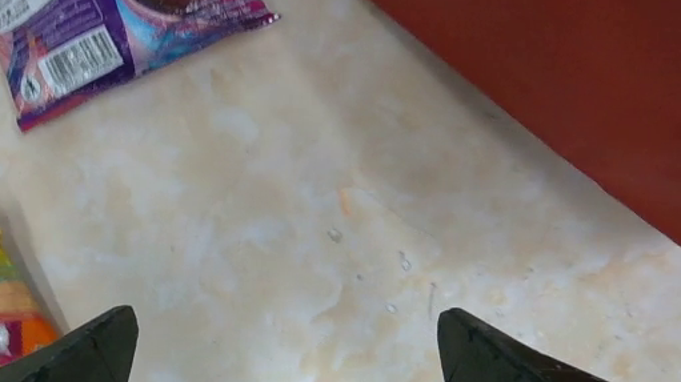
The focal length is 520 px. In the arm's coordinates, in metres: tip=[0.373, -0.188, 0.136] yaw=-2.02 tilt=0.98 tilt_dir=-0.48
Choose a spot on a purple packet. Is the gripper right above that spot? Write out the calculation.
Purple packet: at (83, 13)
Spot straight below the gripper: (278, 316)
Error right in the picture ≈ -0.090 m
Error up in the picture ≈ 0.138 m
Picture right, in the arm's axes = (cos(yaw), sin(yaw)) = (cos(-2.02), sin(-2.02)) = (-0.434, -0.901)
Picture up, in the arm's axes = (-sin(yaw), cos(yaw)) = (0.901, -0.434)
Move = error right · picture right + error up · picture up = -0.090 · (-0.434, -0.901) + 0.138 · (0.901, -0.434) = (0.163, 0.021) m
Goal = tip + move = (0.373, -0.188) + (0.163, 0.021) = (0.536, -0.167) m
Length of the move = √(0.163² + 0.021²) = 0.164 m
Lined up (within 0.02 m)? 0.164 ≥ 0.02, so no
